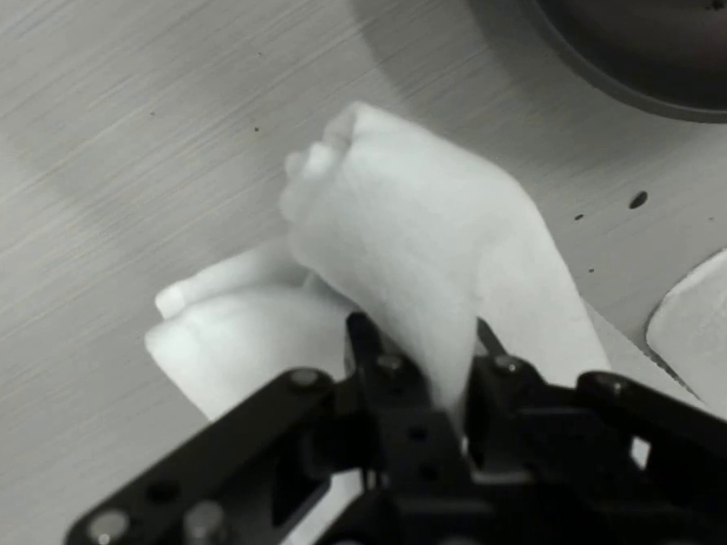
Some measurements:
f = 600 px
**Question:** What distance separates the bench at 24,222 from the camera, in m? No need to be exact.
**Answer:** 0.29 metres

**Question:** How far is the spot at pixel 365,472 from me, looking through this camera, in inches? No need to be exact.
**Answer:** 5 inches

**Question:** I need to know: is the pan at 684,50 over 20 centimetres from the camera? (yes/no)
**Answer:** Yes

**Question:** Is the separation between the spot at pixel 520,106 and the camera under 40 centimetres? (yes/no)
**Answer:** Yes

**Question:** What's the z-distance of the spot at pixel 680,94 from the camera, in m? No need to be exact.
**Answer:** 0.24 metres

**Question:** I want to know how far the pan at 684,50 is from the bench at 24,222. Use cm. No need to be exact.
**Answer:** 34 centimetres

